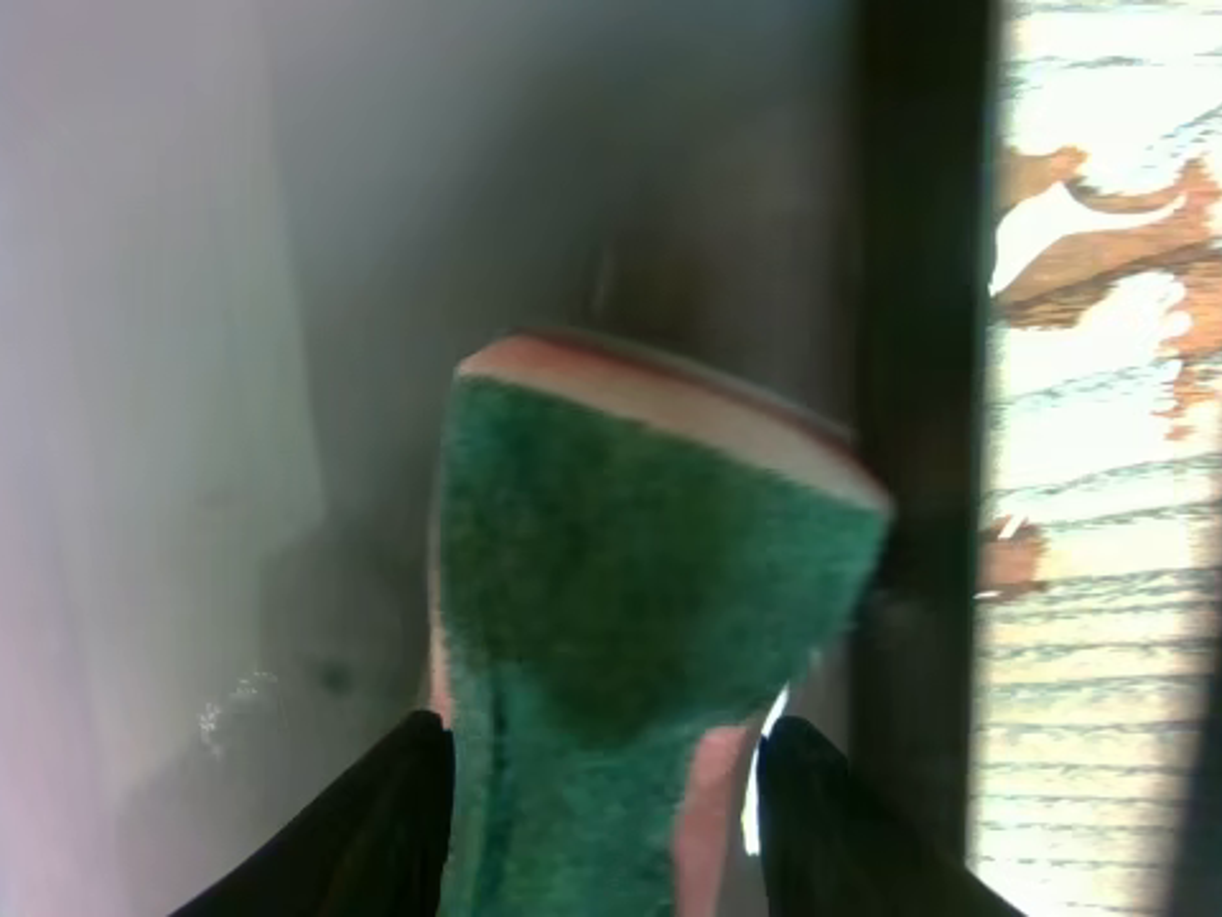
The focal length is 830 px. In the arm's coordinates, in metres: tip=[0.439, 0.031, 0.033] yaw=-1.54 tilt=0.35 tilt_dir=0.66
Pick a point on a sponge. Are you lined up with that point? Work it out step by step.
Sponge: pixel (663, 520)
Spot straight below the gripper: (597, 753)
Offset right in the picture ~ 0.007 m
Offset up in the picture ~ 0.029 m
Picture right, in the arm's axes = (cos(yaw), sin(yaw)) = (cos(-1.54), sin(-1.54)) = (0.031, -1.000)
Picture up, in the arm's axes = (-sin(yaw), cos(yaw)) = (1.000, 0.031)
Move = offset right * picture right + offset up * picture up = 0.007 * (0.031, -1.000) + 0.029 * (1.000, 0.031) = (0.029, -0.006) m
Target = tip + move = (0.439, 0.031) + (0.029, -0.006) = (0.468, 0.025) m
Length of the move = sqrt(0.029**2 + (-0.006)**2) = 0.030 m
Lined up (within 0.02 m)? 0.030 >= 0.02, so no
